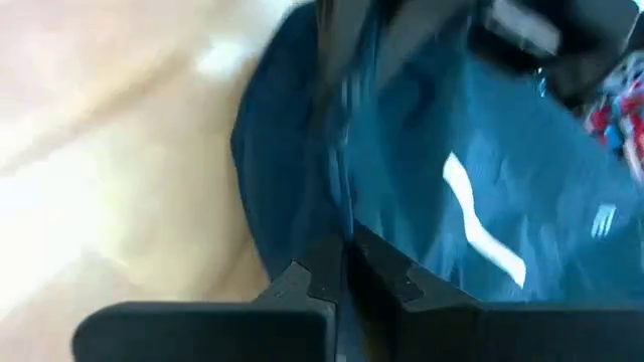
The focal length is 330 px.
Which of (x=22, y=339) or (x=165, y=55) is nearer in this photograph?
(x=22, y=339)

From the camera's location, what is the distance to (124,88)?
6.37 inches

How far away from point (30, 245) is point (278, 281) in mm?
118

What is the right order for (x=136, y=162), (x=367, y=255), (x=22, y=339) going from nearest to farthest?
(x=367, y=255), (x=22, y=339), (x=136, y=162)

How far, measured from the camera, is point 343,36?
12.0 centimetres

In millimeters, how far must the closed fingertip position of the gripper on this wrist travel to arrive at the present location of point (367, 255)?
31

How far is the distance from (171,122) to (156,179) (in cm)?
3.3

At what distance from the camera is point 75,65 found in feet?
0.493

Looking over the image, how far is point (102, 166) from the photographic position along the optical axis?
0.147m

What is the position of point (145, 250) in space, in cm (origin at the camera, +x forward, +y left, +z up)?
(15.0, 8.1, -3.2)

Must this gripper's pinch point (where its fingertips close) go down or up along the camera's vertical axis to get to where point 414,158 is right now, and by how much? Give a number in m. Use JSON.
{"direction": "up", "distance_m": 0.031}

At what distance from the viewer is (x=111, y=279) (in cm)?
13.9

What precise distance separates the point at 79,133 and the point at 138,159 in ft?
0.084

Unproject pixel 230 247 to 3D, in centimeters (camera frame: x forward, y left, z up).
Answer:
(17.8, 4.9, -3.6)

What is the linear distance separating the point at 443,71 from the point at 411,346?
164mm

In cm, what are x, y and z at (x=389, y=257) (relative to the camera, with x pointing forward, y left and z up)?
(7.7, -1.6, -1.8)

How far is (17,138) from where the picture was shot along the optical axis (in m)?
0.130

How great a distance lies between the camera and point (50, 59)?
14.4 cm

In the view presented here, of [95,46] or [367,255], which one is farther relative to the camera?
[95,46]

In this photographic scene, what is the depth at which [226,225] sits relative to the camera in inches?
7.08

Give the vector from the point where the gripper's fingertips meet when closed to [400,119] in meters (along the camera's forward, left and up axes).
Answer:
(0.068, -0.033, 0.052)

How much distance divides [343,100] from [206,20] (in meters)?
0.136

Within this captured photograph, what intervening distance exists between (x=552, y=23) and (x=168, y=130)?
0.635ft

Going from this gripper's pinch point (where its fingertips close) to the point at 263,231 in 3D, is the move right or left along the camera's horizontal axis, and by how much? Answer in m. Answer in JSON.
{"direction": "left", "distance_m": 0.038}

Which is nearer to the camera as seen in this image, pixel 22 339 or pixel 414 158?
pixel 22 339

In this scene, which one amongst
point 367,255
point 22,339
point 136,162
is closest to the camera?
point 367,255

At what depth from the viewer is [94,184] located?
14.3cm
